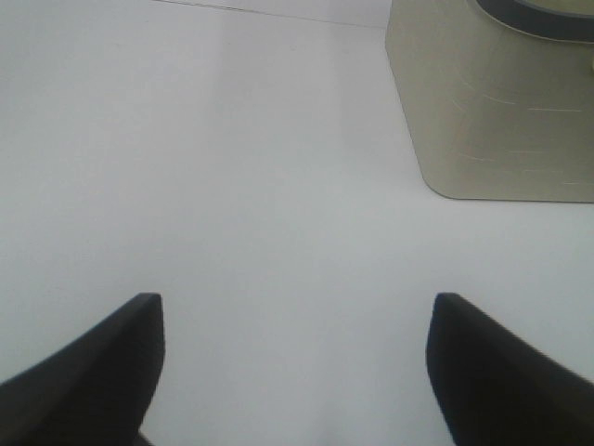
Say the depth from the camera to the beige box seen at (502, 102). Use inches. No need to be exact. Somewhere near 14 inches.
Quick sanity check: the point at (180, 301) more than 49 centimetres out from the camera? No
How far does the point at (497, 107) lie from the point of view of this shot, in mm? Depth: 364 millimetres.
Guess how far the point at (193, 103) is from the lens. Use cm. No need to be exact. 52 centimetres or so.
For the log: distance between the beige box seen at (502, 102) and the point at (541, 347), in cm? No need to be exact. I'd say 19 centimetres.
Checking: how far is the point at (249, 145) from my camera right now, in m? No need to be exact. I'd say 0.49 metres.
